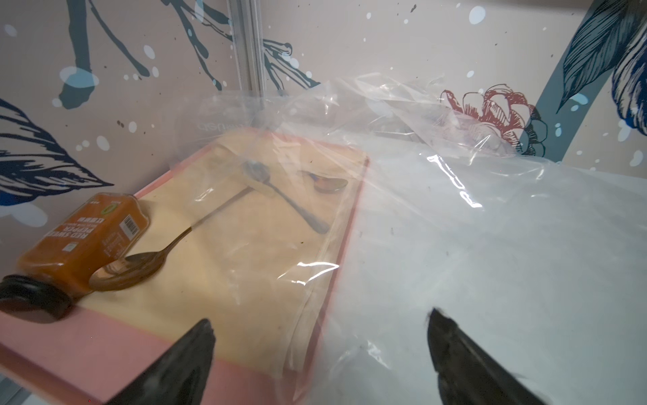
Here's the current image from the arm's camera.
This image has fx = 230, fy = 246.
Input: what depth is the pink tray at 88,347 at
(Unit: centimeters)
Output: about 16.8 cm
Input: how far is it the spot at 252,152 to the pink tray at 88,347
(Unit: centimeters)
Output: about 27.8 cm
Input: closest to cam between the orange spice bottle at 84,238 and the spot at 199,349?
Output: the spot at 199,349
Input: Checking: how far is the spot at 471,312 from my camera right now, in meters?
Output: about 0.206 m
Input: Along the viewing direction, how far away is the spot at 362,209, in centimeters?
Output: about 30.2 cm
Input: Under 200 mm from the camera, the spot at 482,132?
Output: nope
